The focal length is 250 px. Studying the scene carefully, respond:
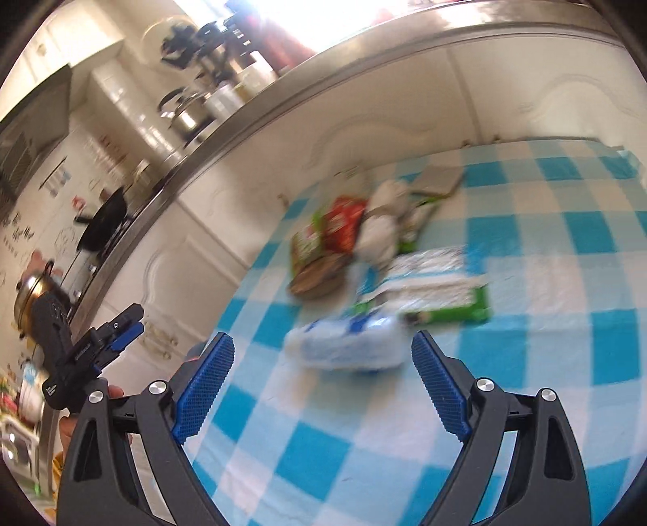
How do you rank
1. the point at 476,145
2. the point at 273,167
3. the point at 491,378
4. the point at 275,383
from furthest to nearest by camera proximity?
the point at 273,167, the point at 476,145, the point at 275,383, the point at 491,378

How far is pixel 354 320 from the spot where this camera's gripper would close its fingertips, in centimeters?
5.0

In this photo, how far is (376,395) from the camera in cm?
16.5

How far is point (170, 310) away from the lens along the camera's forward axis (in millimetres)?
662

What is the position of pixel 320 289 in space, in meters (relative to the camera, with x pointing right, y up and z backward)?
(-0.005, -0.022, -0.251)

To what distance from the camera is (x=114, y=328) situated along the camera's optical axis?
17.1 centimetres

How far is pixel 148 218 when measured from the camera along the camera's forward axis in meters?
0.59

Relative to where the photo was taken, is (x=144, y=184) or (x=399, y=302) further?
(x=144, y=184)

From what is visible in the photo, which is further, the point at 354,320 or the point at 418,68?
the point at 418,68

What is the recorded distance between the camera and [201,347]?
54.1 centimetres

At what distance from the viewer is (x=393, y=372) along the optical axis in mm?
170

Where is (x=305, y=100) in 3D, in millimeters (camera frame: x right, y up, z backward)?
(-32, 269, -336)

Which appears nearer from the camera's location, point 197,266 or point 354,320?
point 354,320

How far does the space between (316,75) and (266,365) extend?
1.253 ft

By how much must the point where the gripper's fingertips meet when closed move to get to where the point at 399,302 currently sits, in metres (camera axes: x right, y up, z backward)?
(0.058, 0.009, -0.061)

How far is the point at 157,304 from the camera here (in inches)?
24.71

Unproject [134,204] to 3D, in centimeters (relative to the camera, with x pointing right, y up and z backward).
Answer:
(-90.1, 29.8, -89.2)

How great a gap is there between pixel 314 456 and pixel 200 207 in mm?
735

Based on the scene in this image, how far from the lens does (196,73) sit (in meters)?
0.74

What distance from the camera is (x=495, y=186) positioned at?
22.8 cm

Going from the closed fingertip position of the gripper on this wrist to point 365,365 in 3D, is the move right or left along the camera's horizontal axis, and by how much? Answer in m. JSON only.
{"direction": "right", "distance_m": 0.026}

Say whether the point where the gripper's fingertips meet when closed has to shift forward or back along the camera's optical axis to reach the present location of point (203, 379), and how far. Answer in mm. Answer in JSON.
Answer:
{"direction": "back", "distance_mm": 51}

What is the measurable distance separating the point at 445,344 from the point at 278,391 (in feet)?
0.50

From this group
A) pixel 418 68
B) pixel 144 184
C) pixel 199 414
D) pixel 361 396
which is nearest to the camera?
pixel 199 414

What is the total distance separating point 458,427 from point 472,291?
0.13 m

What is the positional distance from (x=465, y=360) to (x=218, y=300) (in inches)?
32.01

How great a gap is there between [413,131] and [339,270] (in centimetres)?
25.9
